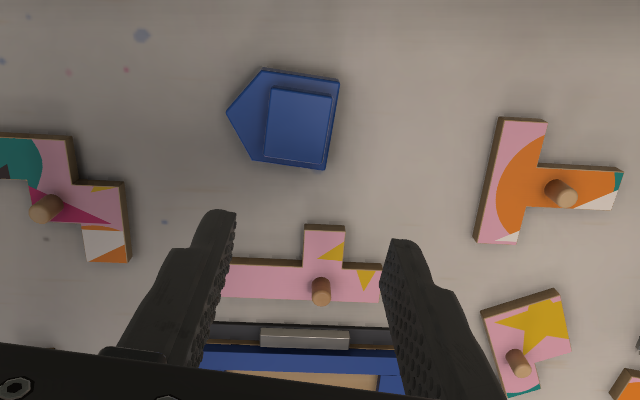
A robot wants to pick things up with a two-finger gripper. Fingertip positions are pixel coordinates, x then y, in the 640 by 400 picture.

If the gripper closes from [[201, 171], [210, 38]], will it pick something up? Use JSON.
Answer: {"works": false, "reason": "misses"}

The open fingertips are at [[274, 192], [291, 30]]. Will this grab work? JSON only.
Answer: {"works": true}

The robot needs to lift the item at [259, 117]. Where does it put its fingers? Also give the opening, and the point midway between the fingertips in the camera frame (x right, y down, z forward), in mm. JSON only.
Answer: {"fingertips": [[208, 106], [352, 128]], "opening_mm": 80, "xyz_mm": [-21, -45, 252]}

